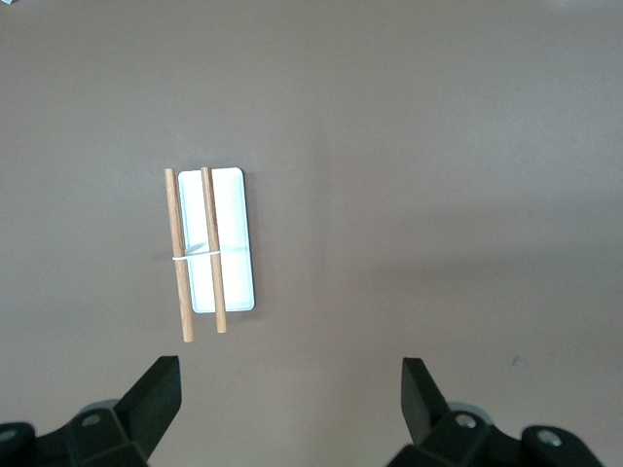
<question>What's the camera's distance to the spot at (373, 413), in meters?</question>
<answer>~0.667 m</answer>
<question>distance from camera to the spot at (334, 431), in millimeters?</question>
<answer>~672 mm</answer>
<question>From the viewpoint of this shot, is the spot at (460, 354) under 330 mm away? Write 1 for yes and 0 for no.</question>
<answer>0</answer>
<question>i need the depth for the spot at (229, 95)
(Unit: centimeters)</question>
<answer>~61.3 cm</answer>
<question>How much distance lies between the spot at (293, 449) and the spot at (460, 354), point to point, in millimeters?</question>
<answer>~344 mm</answer>
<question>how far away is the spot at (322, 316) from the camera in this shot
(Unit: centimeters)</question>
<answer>~65.0 cm</answer>
